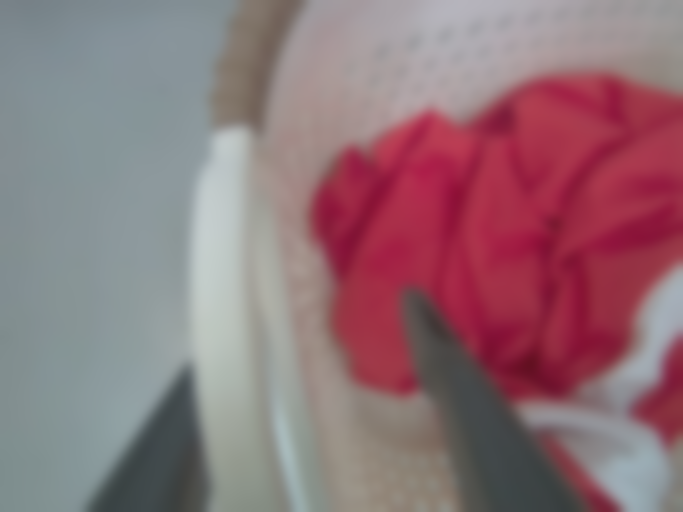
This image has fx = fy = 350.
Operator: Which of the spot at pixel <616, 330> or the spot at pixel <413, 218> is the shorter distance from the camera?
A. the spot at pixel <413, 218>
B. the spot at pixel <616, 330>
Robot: B
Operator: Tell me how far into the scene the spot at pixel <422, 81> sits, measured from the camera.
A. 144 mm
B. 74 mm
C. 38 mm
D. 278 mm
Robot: A
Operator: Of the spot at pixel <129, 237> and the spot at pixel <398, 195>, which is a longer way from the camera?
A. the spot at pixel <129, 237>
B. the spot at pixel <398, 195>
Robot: A
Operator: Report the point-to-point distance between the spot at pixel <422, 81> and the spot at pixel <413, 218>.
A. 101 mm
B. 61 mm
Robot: B
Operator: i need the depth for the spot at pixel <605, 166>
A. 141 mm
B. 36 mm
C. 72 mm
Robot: A
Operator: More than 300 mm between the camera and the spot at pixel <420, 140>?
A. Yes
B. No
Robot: B
